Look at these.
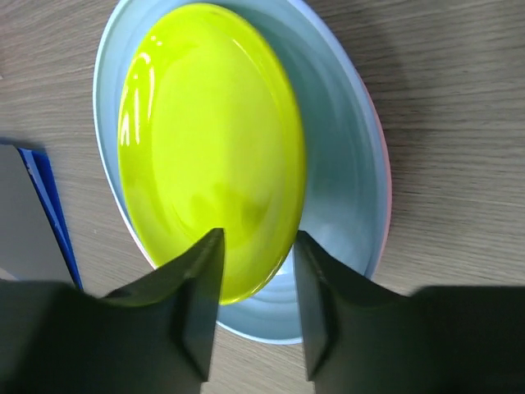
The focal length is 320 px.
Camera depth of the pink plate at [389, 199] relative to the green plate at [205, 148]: closer.
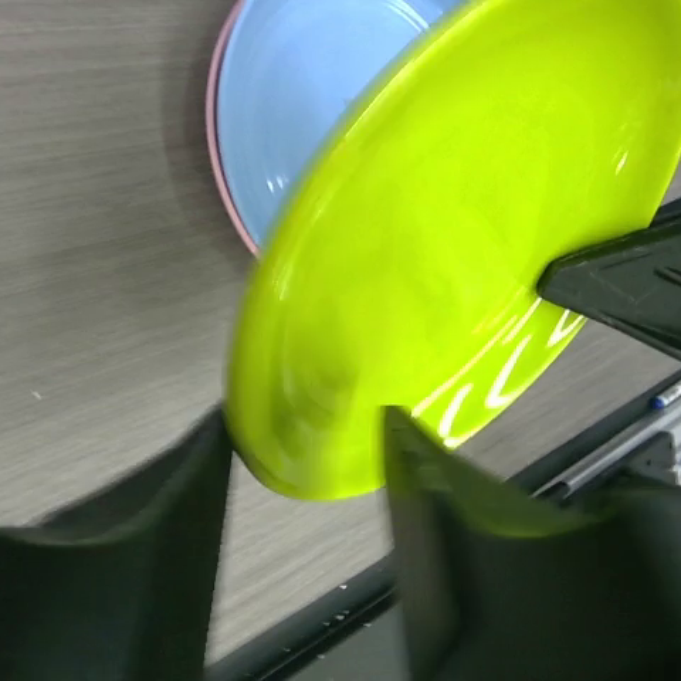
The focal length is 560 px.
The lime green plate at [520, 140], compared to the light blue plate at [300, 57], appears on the right side in the image.
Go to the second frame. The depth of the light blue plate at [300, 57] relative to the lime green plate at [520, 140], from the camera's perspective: farther.
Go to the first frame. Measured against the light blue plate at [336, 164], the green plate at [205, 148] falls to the left in the image.
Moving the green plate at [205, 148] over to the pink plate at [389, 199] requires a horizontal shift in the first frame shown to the right.
